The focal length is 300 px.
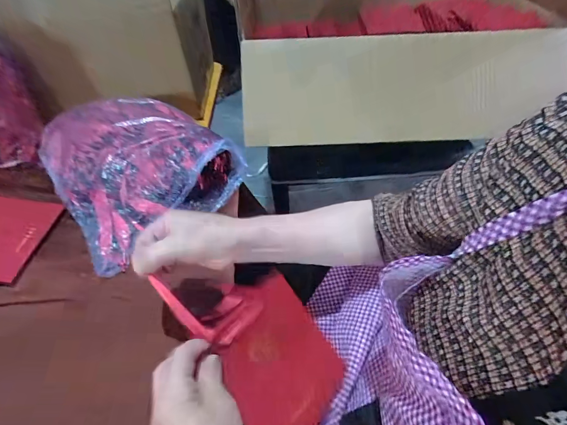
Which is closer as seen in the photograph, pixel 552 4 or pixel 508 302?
pixel 508 302

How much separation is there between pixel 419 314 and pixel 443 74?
2.109ft

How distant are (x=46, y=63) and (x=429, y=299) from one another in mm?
920

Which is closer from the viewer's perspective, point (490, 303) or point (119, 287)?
point (490, 303)

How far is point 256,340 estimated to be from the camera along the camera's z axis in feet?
1.027

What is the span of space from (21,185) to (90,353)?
1.313ft

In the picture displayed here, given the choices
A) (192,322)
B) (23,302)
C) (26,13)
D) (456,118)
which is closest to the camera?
(192,322)

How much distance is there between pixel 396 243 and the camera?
358mm

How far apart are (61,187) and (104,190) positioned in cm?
8.0

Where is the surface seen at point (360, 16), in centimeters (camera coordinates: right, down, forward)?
(24.2, -61.5, 92.9)

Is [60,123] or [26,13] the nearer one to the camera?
[60,123]

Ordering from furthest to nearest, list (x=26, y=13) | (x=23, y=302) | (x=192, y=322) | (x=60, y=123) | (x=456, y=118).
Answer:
(x=456, y=118)
(x=26, y=13)
(x=60, y=123)
(x=23, y=302)
(x=192, y=322)

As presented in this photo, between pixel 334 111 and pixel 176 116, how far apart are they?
1.260ft

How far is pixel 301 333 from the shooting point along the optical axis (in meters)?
0.344

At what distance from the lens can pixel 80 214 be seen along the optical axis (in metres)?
0.471

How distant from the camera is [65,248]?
17.98 inches

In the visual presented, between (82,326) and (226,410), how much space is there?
0.257 meters

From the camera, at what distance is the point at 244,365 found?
0.298 metres

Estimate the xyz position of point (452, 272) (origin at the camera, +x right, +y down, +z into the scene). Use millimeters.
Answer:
(143, 51, 251)

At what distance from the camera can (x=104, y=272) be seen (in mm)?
424

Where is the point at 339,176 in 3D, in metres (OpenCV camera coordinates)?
(0.131, -0.085, 0.691)

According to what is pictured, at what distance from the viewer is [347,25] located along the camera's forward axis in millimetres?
937

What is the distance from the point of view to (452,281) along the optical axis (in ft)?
0.835
